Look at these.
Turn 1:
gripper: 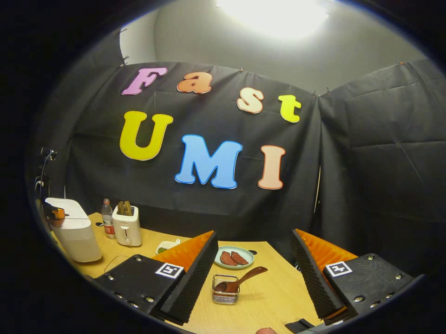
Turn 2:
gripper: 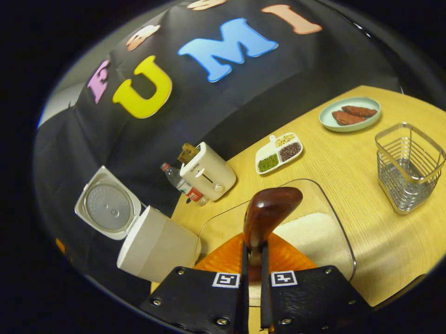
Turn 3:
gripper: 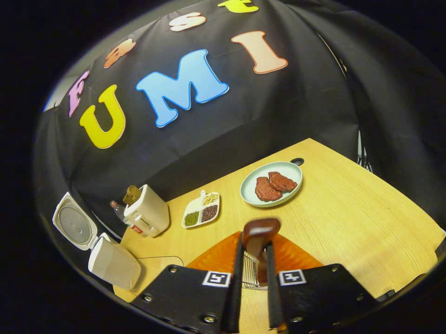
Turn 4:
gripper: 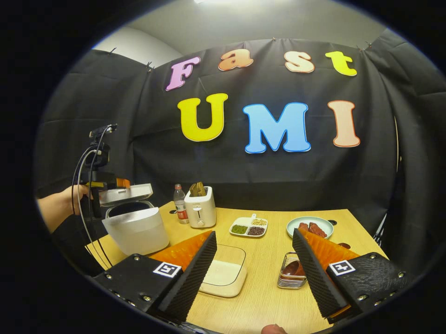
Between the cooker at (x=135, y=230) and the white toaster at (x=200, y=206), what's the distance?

299 millimeters

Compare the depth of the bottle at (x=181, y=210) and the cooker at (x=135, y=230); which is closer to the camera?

the cooker

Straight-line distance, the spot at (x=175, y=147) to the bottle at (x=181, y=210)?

455 millimeters

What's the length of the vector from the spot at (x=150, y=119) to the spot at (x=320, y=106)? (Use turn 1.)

1297 millimeters

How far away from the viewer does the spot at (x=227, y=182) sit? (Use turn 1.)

821 millimeters

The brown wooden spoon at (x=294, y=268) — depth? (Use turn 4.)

242 millimeters

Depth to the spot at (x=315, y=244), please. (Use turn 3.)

202 millimeters

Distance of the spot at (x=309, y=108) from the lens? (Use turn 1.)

982 millimeters

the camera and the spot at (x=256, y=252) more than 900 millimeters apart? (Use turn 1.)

no

